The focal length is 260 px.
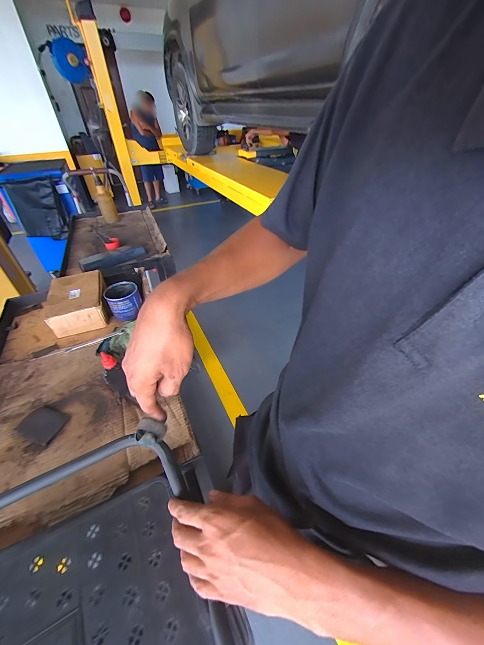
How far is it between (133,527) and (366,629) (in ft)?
1.01

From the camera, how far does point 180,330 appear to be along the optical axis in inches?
11.42

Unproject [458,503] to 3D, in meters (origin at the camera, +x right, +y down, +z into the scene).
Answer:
(0.152, 0.127, 0.181)

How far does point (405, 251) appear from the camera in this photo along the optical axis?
0.17 meters

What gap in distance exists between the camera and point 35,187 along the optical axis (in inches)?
74.70

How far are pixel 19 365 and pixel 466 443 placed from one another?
951 mm

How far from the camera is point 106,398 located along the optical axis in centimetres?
62.8

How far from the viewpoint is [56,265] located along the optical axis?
2356mm

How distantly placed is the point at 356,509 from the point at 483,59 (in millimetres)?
339

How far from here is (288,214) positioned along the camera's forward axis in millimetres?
337

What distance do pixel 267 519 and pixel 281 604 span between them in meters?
0.06

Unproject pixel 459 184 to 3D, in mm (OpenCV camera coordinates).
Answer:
(117, -74, 138)

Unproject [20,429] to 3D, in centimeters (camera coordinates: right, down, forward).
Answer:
(-49.5, 24.0, 57.5)

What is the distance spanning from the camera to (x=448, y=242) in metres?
0.14

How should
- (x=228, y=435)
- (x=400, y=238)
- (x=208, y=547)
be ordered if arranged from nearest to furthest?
(x=400, y=238), (x=208, y=547), (x=228, y=435)

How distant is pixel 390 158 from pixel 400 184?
25mm

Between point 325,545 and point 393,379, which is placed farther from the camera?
point 325,545

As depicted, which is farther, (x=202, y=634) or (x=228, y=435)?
(x=228, y=435)

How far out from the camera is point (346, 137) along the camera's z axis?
0.22 meters

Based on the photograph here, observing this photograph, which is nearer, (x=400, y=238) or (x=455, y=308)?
(x=455, y=308)

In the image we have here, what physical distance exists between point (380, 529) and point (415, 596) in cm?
4.4

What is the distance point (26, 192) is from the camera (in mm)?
1861

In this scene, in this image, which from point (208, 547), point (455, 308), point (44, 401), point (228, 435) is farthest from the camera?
point (228, 435)
